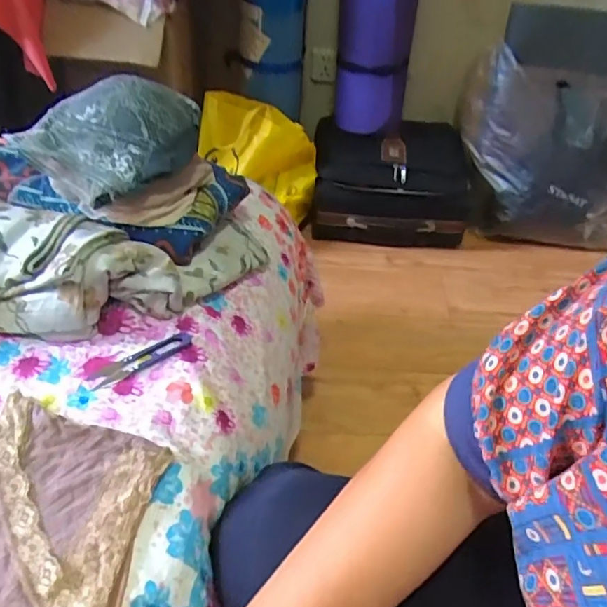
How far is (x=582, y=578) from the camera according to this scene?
253mm

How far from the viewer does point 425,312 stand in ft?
4.271

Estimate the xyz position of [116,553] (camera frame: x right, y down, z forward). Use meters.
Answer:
(-0.140, 0.187, 0.396)

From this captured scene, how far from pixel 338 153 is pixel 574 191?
64.4cm

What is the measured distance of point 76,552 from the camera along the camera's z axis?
39.6 cm

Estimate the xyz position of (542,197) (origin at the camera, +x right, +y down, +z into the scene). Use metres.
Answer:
(0.650, -0.289, 1.366)

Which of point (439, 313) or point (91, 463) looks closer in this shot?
point (91, 463)

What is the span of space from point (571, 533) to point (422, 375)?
0.894 meters

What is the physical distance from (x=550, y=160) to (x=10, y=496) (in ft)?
4.505

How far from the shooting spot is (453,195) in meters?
1.407

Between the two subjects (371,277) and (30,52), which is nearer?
(30,52)

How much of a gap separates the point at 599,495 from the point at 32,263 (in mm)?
500

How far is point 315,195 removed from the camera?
1.400 m

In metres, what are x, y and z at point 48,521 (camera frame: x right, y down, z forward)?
(-0.196, 0.167, 0.408)

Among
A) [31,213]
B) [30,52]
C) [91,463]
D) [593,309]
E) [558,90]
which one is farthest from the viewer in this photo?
[558,90]

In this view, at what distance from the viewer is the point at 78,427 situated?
44.1 centimetres

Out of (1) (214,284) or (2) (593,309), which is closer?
(2) (593,309)

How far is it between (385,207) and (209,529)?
1.083m

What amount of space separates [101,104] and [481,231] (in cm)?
118.9

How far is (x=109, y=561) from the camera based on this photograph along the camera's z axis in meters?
0.392

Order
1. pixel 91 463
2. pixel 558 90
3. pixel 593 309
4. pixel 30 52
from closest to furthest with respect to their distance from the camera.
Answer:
pixel 593 309
pixel 91 463
pixel 30 52
pixel 558 90

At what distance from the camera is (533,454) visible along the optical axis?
29.7 centimetres

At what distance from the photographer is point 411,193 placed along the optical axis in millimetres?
1375
